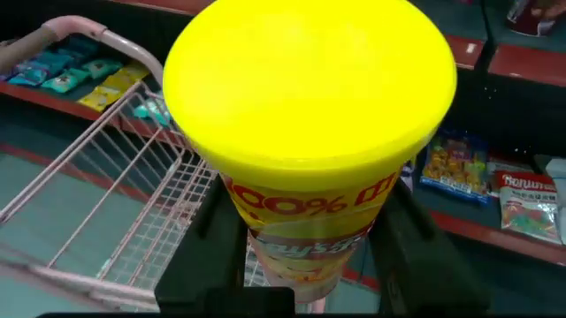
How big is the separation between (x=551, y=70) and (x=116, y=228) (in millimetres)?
1314

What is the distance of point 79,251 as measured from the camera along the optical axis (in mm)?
1060

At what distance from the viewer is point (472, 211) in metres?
0.693

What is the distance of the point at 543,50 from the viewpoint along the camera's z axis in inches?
15.32

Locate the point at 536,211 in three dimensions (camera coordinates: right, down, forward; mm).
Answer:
(586, 107, 671)

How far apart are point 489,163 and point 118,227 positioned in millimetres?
1283

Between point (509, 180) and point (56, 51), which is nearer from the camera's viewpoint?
point (509, 180)

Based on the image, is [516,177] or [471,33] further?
[516,177]

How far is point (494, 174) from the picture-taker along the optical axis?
2.431ft

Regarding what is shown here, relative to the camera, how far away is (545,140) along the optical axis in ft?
2.596

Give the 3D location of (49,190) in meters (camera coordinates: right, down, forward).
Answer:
(-1.069, 0.112, 1.288)

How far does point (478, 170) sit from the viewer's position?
2.432 feet

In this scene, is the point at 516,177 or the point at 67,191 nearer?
the point at 516,177

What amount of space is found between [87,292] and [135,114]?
0.534 metres

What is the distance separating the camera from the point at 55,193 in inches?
50.63

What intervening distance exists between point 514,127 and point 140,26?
117.3 centimetres

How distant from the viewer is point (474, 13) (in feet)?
1.557
